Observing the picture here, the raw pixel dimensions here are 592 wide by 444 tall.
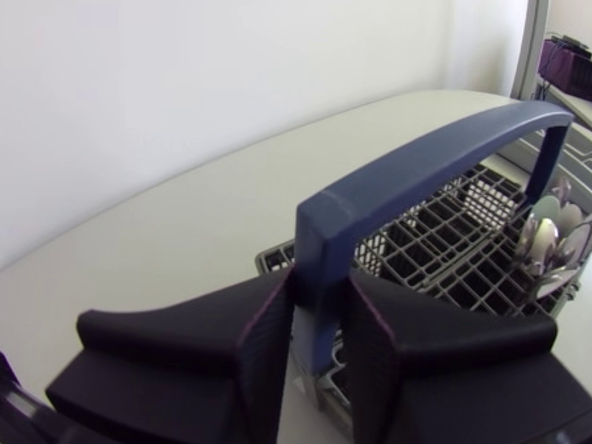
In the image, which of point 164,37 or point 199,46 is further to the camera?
point 199,46

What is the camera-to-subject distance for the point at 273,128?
1.799 feet

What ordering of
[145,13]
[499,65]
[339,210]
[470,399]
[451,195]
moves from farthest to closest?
[499,65] > [145,13] > [451,195] > [339,210] > [470,399]

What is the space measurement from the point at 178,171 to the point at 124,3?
0.964ft

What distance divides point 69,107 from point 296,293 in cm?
42.2

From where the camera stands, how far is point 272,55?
457mm

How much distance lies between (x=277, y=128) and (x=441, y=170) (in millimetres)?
510

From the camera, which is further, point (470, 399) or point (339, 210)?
point (339, 210)

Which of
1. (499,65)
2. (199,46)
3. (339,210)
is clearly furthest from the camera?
(499,65)

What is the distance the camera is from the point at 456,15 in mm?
647

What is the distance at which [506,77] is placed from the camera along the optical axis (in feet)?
3.533

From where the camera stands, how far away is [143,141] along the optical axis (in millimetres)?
413

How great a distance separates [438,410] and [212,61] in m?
0.487

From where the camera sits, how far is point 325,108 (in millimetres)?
593

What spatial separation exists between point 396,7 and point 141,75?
1.836ft

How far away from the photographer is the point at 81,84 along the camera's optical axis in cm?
30.2

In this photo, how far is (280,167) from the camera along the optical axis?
461 millimetres

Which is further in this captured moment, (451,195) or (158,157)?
(158,157)

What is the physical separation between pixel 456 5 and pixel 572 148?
0.543m

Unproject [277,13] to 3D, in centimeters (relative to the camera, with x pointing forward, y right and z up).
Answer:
(41.1, -3.7, 34.5)

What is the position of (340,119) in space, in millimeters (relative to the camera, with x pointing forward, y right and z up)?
(576, 90, 208)

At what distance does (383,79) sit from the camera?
0.639 meters

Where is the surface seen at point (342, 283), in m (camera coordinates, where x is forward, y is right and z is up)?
(0.087, 0.014, -0.019)
